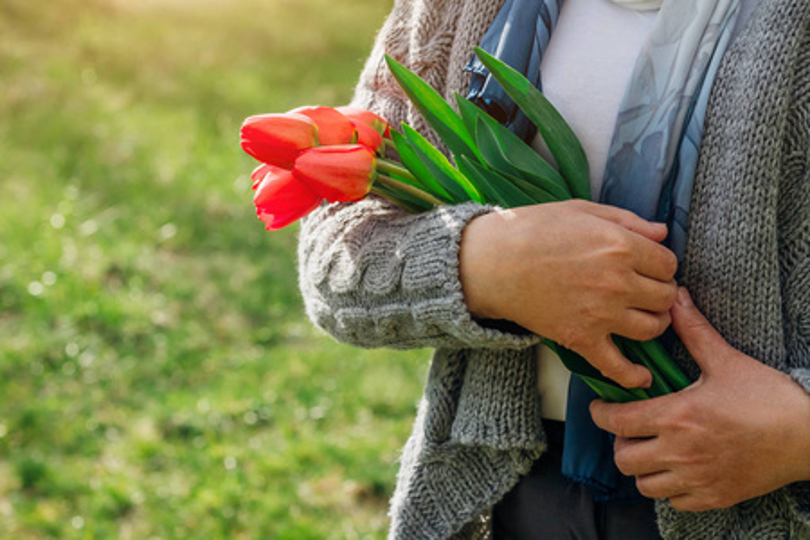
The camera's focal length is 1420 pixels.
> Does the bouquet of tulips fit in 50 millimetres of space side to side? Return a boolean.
false
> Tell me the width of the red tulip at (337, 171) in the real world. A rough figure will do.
34 millimetres
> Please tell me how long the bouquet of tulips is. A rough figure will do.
336 millimetres
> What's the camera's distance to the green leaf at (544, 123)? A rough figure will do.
920 millimetres
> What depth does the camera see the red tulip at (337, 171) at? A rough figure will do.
896 millimetres
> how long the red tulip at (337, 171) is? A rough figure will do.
52 millimetres
